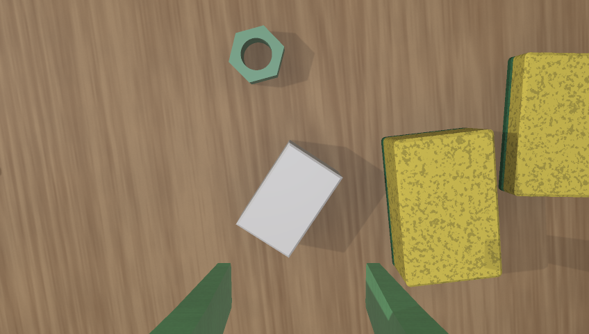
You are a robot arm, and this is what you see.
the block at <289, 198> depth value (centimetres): 26.2
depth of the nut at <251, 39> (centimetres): 26.9
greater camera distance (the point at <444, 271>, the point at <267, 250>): point at <267, 250>
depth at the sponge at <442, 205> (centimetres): 25.6
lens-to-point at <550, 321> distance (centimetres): 30.8
